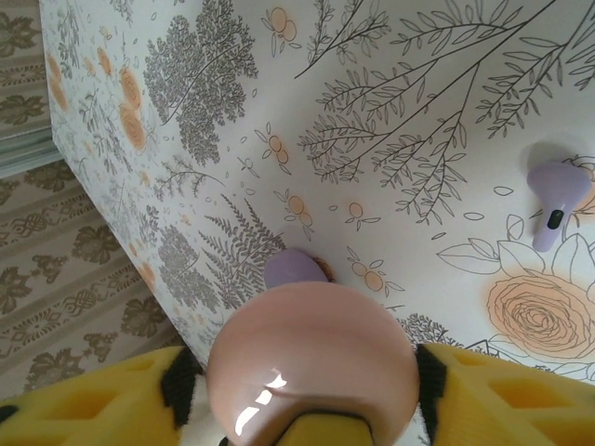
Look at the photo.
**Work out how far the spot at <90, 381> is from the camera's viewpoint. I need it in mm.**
70 mm

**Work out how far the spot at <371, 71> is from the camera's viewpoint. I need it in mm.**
142 mm

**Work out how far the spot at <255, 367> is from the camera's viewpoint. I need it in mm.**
76 mm

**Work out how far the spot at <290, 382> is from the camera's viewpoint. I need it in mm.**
74 mm

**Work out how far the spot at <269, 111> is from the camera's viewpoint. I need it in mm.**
192 mm

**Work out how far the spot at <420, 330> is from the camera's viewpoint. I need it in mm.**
189 mm

